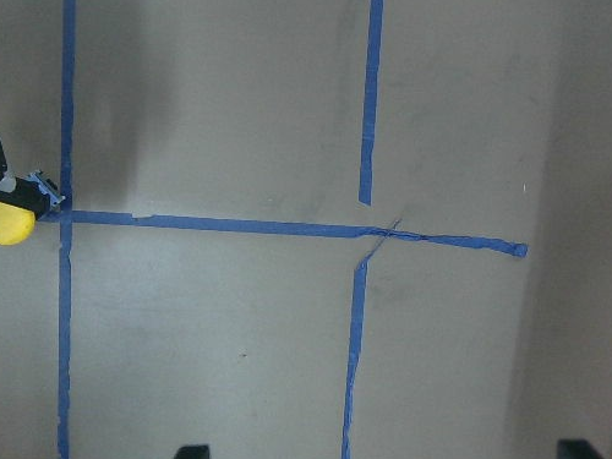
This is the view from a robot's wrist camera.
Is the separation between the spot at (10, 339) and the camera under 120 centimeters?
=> yep
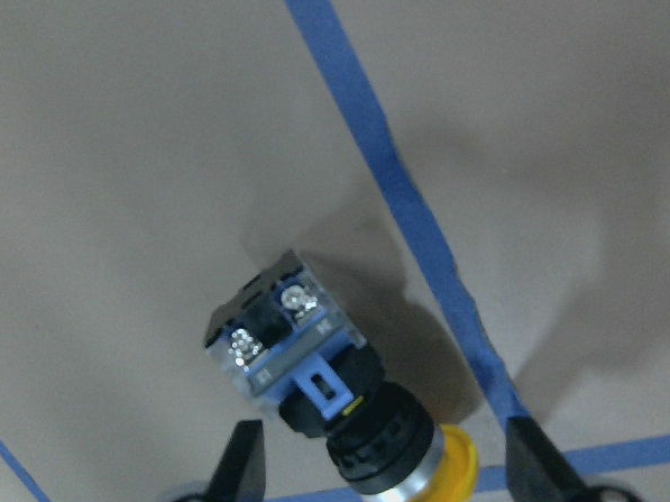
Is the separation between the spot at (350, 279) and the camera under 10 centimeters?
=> nope
